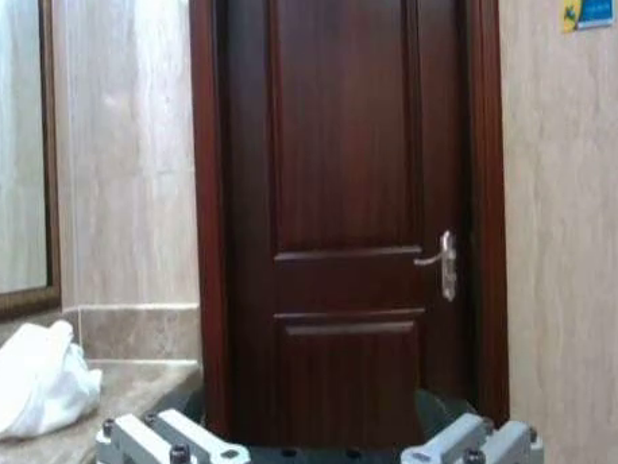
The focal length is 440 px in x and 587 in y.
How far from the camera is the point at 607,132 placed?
1177 mm

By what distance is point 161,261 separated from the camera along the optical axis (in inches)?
49.97

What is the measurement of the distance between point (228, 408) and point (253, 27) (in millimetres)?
856

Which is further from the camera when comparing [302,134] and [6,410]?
[302,134]

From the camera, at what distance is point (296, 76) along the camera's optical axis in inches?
52.97

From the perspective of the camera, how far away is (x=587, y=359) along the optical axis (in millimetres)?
1171

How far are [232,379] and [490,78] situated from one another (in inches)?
37.01

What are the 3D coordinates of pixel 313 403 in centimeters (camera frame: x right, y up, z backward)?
(1.3, -39.1, -133.2)

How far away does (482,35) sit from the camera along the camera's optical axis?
1.190 m

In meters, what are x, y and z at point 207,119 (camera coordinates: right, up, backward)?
(-0.287, 0.237, -1.240)

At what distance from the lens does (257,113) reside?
1.351 m

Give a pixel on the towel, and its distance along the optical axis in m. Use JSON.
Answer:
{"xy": [29, 386], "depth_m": 0.771}

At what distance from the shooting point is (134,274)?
127.4 centimetres

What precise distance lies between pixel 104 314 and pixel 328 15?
0.936m

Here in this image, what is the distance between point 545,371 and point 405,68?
28.84 inches

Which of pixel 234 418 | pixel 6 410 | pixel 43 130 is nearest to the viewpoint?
pixel 6 410

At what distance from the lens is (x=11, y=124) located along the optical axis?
1317 mm

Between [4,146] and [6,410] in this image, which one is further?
[4,146]
